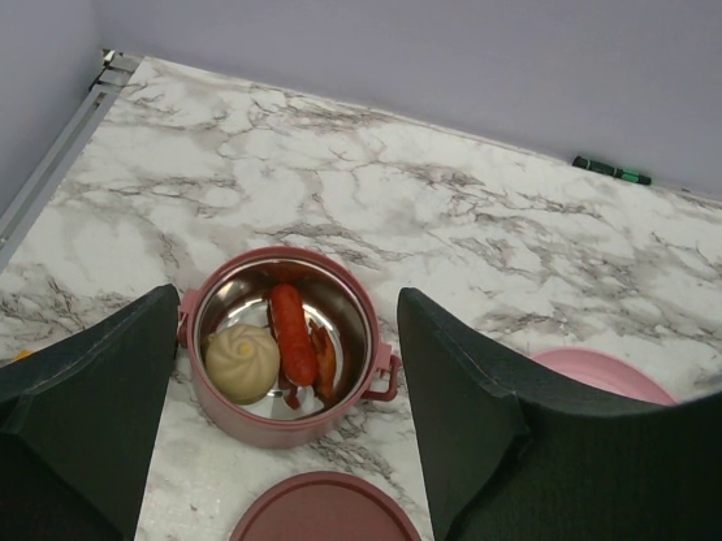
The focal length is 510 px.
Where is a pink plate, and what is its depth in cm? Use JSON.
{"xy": [587, 366], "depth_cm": 46.3}
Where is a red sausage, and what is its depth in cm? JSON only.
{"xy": [298, 355], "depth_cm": 39.9}
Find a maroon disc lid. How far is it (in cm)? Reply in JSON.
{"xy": [319, 505], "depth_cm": 36.9}
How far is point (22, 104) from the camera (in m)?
0.507
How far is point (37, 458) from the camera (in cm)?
7.3
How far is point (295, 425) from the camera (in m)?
0.347
